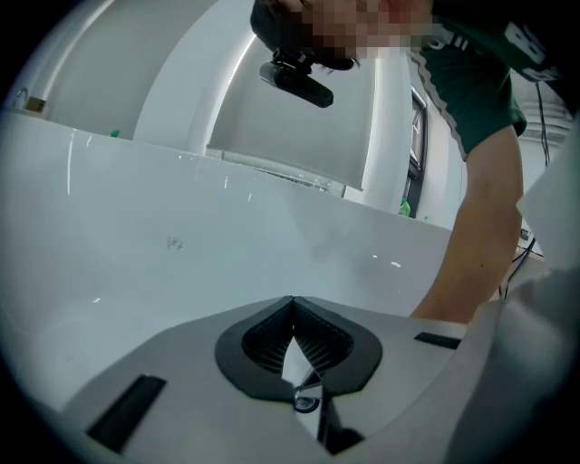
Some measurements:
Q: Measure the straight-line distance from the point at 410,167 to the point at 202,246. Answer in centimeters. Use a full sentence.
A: The actual distance between the point at 410,167 and the point at 202,246 is close to 147.4 cm.
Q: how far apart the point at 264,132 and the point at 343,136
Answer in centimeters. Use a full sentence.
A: In the real scene, the point at 264,132 and the point at 343,136 are separated by 37.1 cm, point to point.
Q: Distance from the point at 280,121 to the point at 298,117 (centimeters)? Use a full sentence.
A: The Euclidean distance from the point at 298,117 to the point at 280,121 measures 8.5 cm.
